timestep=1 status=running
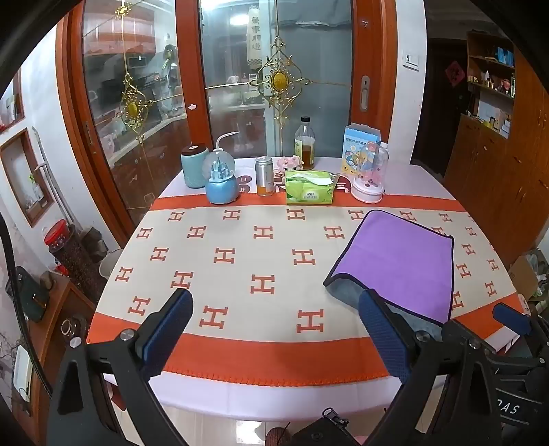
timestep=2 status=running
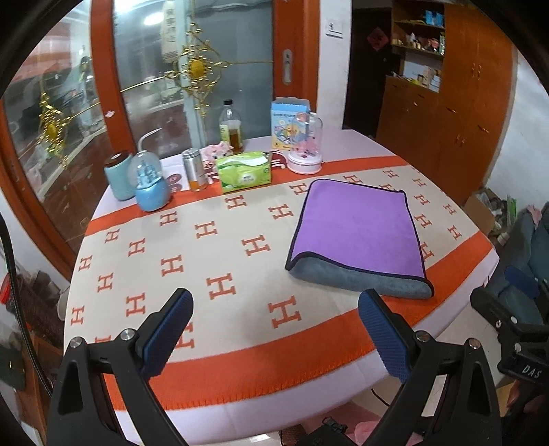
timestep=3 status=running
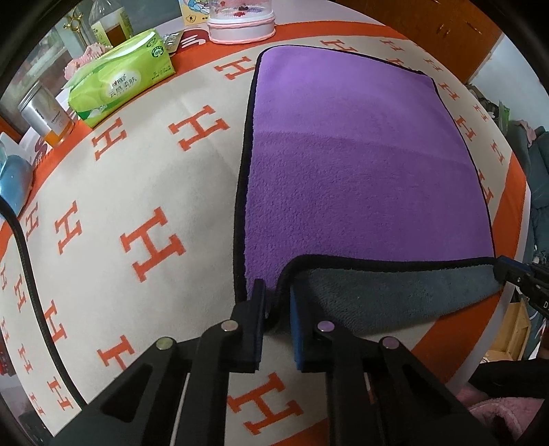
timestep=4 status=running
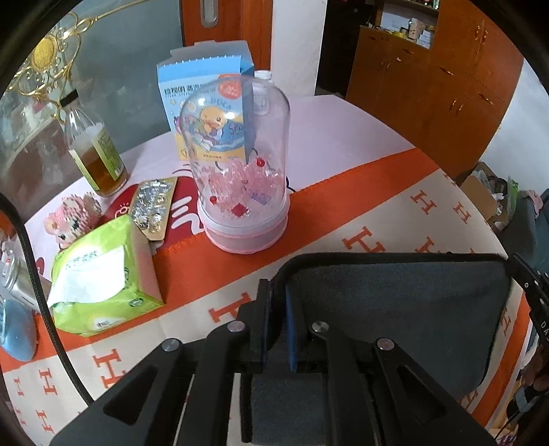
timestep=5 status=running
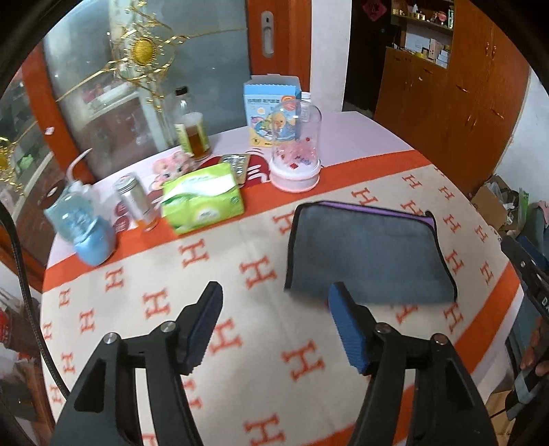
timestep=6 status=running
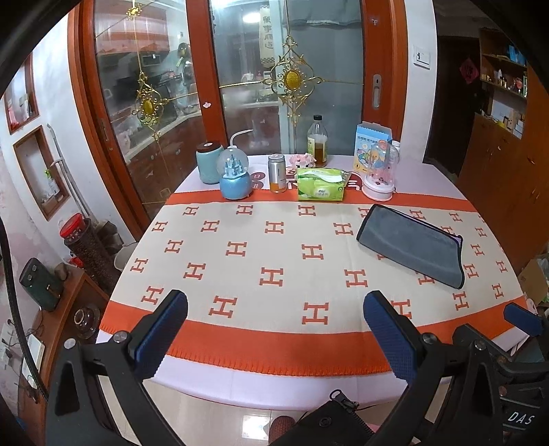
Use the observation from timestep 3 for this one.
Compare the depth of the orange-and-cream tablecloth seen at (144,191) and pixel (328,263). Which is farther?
the orange-and-cream tablecloth seen at (144,191)
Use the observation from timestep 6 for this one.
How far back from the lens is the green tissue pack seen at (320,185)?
roughly 56.9 centimeters
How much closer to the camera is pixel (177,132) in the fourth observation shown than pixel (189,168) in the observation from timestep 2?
23.0 centimeters
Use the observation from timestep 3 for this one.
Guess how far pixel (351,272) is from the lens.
roughly 13.4 centimeters
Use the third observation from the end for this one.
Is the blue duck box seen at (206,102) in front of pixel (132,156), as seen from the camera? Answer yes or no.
yes
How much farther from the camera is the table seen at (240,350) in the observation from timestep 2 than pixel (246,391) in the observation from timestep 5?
6.4 centimeters
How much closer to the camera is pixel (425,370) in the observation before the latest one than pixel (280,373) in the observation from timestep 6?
23.1 centimeters
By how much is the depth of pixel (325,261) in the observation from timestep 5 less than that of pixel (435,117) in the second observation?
100.8 centimeters
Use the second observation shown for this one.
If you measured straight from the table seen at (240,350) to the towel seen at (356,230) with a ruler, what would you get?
roughly 33.6 centimeters
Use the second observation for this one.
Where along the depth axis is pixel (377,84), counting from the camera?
roughly 215.8 centimeters
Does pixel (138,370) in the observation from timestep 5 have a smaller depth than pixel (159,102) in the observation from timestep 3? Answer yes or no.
no
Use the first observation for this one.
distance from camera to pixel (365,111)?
roughly 73.4 centimeters
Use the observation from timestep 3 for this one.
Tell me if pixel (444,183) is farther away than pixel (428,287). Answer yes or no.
yes
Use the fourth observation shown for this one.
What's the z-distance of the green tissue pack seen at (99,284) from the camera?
roughly 14.0 centimeters
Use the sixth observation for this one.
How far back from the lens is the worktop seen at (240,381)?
roughly 27.7 centimeters
